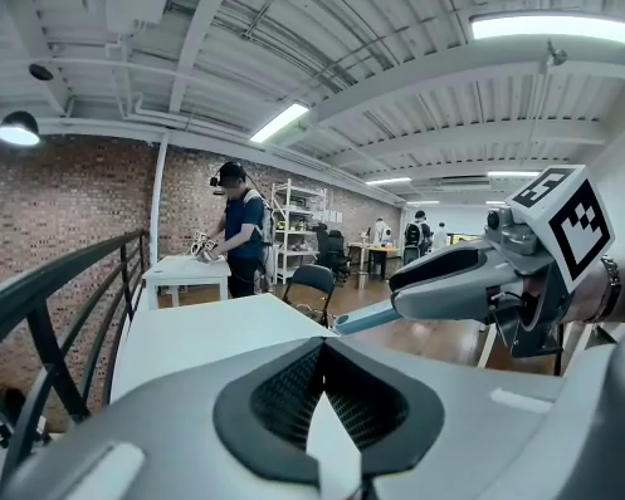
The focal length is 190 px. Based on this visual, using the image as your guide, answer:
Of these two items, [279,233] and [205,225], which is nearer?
[205,225]

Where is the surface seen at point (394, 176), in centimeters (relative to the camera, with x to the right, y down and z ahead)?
(207.4, -188.7, 440.7)

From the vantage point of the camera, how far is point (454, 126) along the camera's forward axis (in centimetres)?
226.4

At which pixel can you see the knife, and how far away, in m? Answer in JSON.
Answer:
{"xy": [365, 318], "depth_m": 0.155}

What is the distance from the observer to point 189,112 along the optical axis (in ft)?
7.771

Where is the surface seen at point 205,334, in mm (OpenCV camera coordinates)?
(-321, 254, 506)

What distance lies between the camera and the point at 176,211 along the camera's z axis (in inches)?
103.96

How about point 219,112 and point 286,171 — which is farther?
point 286,171

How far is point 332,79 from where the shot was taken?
1815mm

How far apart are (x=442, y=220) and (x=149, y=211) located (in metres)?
6.390

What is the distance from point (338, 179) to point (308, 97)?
2622mm

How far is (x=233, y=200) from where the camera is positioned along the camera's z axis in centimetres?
151.3

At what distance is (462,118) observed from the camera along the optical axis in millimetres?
2022

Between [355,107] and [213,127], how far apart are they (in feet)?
6.917

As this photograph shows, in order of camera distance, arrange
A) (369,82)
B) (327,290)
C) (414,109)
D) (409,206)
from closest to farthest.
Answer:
(327,290) → (369,82) → (414,109) → (409,206)

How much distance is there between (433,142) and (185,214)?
4.247m

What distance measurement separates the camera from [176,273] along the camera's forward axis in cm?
111.9

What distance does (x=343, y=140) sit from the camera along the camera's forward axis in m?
3.084
